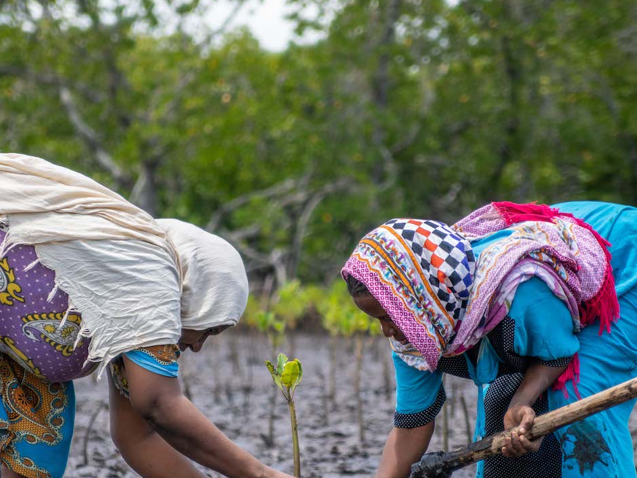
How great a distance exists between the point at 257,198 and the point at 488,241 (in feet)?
34.8

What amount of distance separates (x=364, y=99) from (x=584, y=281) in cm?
1162

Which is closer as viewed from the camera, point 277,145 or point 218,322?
point 218,322

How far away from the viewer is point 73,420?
10.7ft

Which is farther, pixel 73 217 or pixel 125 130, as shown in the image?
pixel 125 130

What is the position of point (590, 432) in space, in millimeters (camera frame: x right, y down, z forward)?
(848, 604, 2976)

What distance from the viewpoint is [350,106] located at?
46.5 ft

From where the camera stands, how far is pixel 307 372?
894 centimetres

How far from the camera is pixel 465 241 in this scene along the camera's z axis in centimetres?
286

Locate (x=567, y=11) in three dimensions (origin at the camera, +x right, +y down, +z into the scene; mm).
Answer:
(3853, -3524, 15230)

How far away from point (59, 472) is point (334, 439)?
2790mm

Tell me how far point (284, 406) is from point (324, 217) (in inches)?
273

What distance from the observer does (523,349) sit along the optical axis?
2866 mm

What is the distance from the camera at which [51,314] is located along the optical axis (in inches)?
111

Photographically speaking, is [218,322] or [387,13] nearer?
[218,322]

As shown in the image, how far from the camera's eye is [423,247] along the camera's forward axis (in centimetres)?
278

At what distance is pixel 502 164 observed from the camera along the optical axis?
15780mm

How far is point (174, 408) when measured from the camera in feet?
9.14

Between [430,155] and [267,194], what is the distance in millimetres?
3119

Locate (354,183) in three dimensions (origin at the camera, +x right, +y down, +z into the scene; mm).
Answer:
(512, -795, 13907)

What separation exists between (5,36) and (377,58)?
18.6 ft
